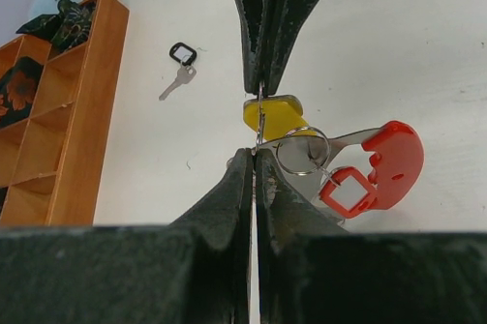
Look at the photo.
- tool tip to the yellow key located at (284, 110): 21 mm
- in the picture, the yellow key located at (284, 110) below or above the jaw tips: above
